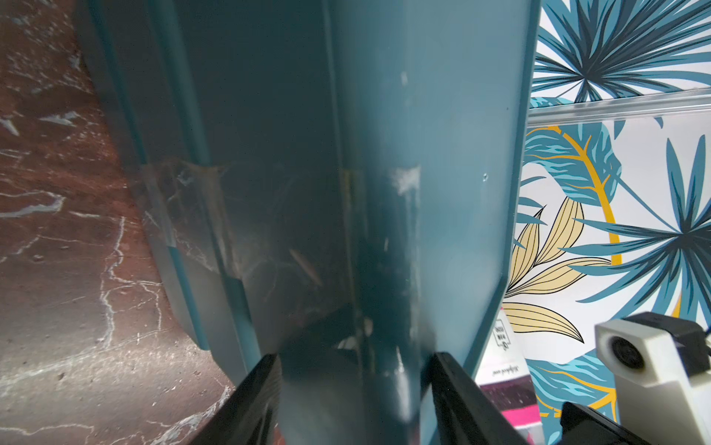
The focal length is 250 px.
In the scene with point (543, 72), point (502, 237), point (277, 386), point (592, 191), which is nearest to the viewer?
point (277, 386)

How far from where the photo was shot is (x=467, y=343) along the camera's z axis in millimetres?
125

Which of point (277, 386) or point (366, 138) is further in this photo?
point (277, 386)

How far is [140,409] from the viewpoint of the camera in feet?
0.69

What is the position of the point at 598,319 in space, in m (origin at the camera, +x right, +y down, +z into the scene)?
(0.528, 0.197, 0.534)

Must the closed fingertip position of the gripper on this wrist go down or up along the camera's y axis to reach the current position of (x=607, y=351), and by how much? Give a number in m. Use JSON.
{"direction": "down", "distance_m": 0.044}

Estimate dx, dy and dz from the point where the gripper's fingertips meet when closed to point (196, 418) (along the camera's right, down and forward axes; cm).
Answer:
(-15.6, 13.2, 15.0)

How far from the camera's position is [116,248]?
0.18 meters

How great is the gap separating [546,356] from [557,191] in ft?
1.22

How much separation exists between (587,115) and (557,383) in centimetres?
59.1

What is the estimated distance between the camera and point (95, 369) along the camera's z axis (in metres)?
0.18

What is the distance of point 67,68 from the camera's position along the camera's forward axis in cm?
15.6

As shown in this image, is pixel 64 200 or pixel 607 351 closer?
pixel 64 200

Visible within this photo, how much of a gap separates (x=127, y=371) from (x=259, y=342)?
7.28 inches

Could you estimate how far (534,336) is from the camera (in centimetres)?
59.2

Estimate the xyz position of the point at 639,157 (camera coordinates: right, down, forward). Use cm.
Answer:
(62.8, -13.2, 54.5)

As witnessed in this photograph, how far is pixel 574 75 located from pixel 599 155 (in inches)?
7.44

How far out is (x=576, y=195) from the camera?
23.42 inches

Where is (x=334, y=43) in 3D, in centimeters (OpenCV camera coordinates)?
(-0.3, -3.0, 4.5)

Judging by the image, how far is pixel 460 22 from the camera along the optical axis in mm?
71

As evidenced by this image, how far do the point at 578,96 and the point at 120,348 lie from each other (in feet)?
2.90

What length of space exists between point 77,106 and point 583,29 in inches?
27.08

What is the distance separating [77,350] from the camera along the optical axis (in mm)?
176

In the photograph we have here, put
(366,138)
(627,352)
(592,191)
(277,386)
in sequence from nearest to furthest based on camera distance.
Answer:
(366,138) < (277,386) < (627,352) < (592,191)

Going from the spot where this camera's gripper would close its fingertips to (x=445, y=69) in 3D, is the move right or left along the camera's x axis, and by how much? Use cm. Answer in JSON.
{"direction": "right", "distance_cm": 2.3}

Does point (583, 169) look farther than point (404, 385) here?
Yes

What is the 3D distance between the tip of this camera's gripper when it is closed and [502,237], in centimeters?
12.0
